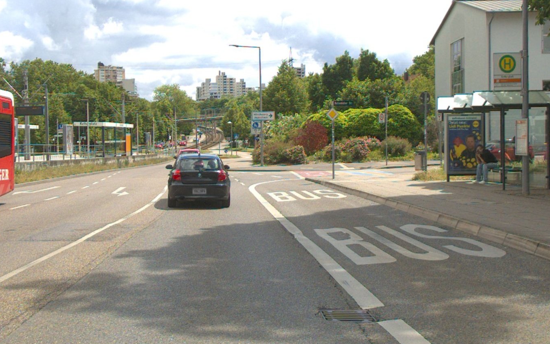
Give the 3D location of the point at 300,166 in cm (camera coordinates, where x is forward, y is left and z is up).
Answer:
(4182, -163, 34)

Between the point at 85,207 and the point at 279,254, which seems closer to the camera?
the point at 279,254

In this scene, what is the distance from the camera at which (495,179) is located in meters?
21.3

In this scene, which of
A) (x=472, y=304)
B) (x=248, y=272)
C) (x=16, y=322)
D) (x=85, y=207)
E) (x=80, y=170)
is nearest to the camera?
(x=16, y=322)

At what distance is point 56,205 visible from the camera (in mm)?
17972

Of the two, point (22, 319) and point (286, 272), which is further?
point (286, 272)

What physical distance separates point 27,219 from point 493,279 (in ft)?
33.8

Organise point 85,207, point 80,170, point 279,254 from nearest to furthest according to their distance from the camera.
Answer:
point 279,254 → point 85,207 → point 80,170

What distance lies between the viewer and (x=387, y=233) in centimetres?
1186

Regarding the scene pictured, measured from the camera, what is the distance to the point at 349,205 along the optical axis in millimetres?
17070

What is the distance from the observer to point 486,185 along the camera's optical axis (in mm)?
20238

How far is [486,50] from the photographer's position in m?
53.3

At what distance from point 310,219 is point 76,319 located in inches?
356

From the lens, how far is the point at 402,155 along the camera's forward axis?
151 feet

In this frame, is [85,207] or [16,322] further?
[85,207]

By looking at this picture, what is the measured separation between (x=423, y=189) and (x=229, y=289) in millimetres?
12790

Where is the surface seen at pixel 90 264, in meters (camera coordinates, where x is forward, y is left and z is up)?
(8.79, 2.49, -1.19)

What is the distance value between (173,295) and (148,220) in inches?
298

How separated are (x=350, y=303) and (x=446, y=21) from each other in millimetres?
61391

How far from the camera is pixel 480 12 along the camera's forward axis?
54231 millimetres

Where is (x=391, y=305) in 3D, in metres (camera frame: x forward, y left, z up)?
(6.89, -1.19, -1.30)

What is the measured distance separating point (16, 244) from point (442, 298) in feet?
22.8

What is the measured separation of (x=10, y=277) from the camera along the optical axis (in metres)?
7.79
